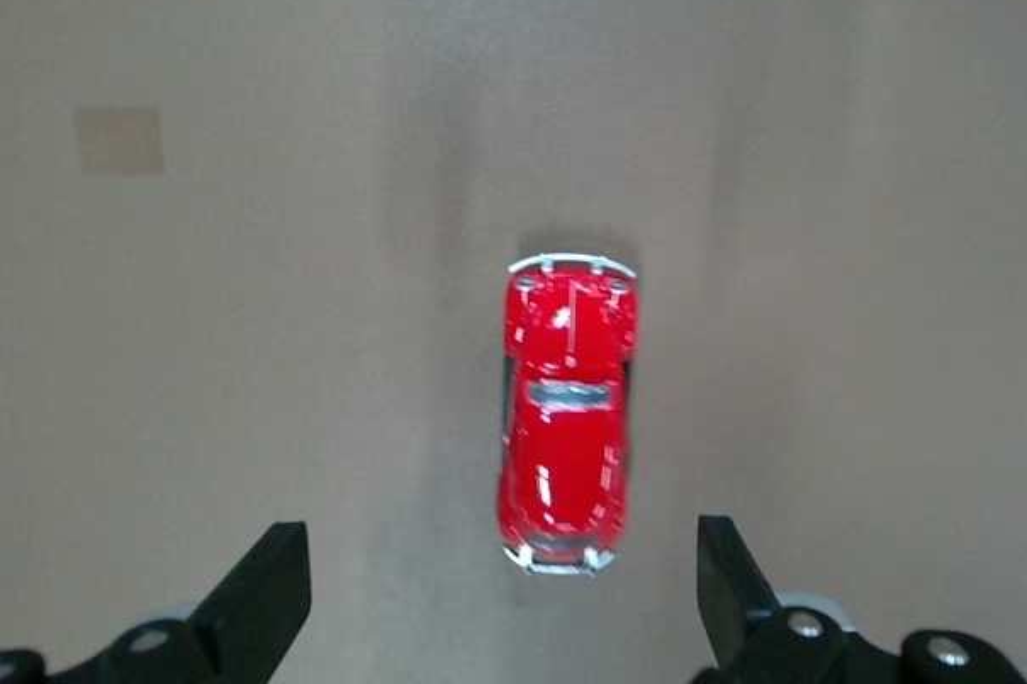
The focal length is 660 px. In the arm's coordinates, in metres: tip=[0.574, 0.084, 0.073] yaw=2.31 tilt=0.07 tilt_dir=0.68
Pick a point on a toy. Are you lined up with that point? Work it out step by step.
Toy: pixel (567, 413)
Going straight down, the gripper lands at: (518, 446)
Offset right in the image ~ 0.017 m
Offset up in the image ~ 0.013 m
Image right, in the arm's axes = (cos(yaw), sin(yaw)) = (cos(2.31), sin(2.31)) = (-0.674, 0.739)
Image up, in the arm's axes = (-sin(yaw), cos(yaw)) = (-0.739, -0.674)
Move = offset right * image right + offset up * image up = 0.017 * (-0.674, 0.739) + 0.013 * (-0.739, -0.674) = (-0.021, 0.004) m
Goal = tip + move = (0.574, 0.084) + (-0.021, 0.004) = (0.553, 0.088) m
Length of the move = sqrt((-0.021)**2 + 0.004**2) = 0.021 m
Lined up (within 0.02 m)? 0.021 >= 0.02, so no
